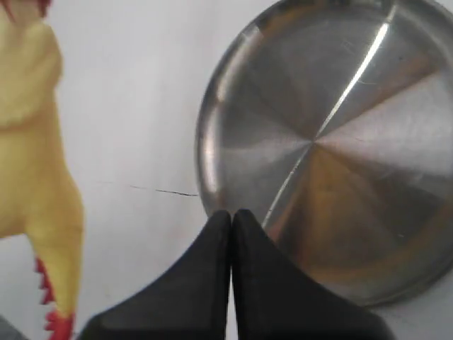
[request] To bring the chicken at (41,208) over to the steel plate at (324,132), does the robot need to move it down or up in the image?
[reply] up
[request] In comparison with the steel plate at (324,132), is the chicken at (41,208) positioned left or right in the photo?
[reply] left
